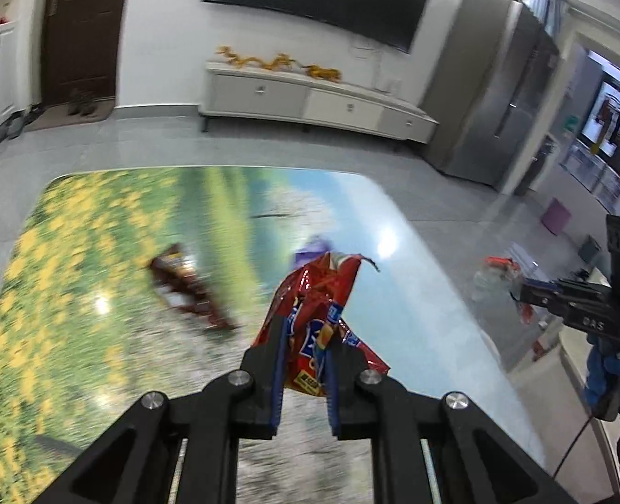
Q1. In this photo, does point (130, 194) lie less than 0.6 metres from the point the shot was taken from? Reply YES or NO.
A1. YES

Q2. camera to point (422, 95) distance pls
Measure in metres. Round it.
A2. About 2.17 metres from the camera.

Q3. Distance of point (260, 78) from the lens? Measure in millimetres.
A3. 1431 millimetres, roughly.

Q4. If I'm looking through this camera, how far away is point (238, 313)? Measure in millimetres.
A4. Around 260 millimetres.

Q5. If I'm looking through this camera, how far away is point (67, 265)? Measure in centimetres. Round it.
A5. 23 centimetres or so.

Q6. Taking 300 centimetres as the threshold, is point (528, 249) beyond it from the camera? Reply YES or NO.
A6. NO

